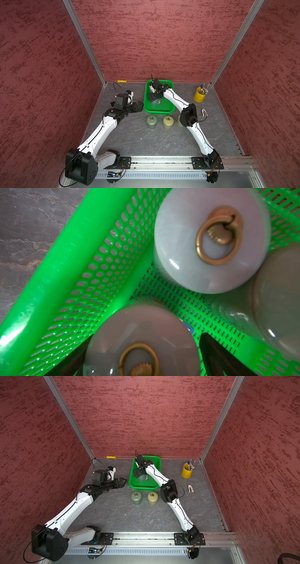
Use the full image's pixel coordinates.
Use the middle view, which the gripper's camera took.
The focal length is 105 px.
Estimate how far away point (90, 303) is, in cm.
10.3
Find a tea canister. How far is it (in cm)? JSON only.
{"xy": [141, 334], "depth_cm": 6.5}
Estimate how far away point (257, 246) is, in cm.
6.9
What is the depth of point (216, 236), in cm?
6.3
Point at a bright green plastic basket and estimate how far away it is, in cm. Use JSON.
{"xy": [53, 272], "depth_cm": 6.5}
